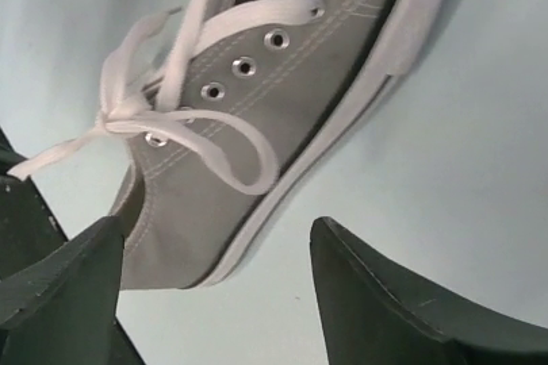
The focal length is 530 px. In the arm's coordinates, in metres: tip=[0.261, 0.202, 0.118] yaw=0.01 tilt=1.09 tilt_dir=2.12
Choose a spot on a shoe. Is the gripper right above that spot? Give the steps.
Shoe: pixel (305, 23)
Where the gripper would land: (393, 200)
Error right in the picture ≈ -0.007 m
Error up in the picture ≈ 0.067 m
Picture right, in the arm's axes = (cos(yaw), sin(yaw)) = (cos(0.01), sin(0.01)) = (1.000, 0.010)
Picture up, in the arm's axes = (-sin(yaw), cos(yaw)) = (-0.010, 1.000)
Move = error right × picture right + error up × picture up = -0.007 × (1.000, 0.010) + 0.067 × (-0.010, 1.000) = (-0.008, 0.067) m
New position = tip + move = (0.261, 0.202) + (-0.008, 0.067) = (0.253, 0.269) m
Length of the move = √((-0.008)² + 0.067²) = 0.067 m
Lined up (within 0.02 m)? 0.067 ≥ 0.02, so no
